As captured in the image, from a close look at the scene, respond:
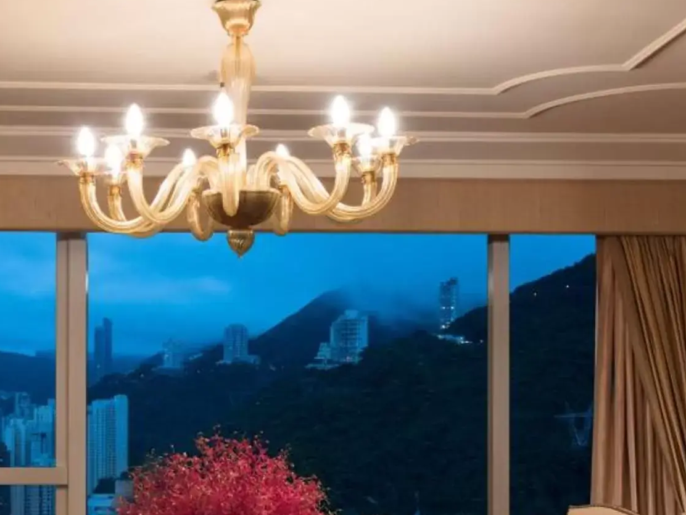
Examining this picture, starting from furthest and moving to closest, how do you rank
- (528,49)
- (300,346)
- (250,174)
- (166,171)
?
(300,346) > (166,171) > (528,49) > (250,174)

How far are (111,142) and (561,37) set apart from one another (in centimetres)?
137

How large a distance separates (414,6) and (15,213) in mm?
2131

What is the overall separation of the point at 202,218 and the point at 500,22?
1.02 metres

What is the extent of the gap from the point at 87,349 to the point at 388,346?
77.0 inches

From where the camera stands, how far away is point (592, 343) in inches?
211

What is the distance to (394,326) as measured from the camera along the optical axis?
659cm

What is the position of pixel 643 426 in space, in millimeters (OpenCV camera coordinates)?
(1234, 703, 5229)

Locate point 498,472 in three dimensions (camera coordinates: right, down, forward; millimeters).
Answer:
(646, 901, 5224)

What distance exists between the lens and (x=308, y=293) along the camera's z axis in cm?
663

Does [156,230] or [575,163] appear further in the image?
[575,163]

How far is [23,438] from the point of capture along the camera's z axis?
5089mm

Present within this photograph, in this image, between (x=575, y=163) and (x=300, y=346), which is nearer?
(x=575, y=163)

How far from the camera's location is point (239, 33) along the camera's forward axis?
3283 millimetres

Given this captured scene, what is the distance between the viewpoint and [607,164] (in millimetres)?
5151

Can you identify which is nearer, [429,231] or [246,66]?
[246,66]

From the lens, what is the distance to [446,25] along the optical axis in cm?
355

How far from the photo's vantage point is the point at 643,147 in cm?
502

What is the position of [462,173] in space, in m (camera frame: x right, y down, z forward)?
(0.47, -0.33, 5.08)

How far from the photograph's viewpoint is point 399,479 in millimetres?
6326

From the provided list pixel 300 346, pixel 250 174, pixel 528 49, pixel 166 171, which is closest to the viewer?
pixel 250 174

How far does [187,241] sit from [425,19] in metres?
2.89

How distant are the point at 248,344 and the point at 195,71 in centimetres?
269
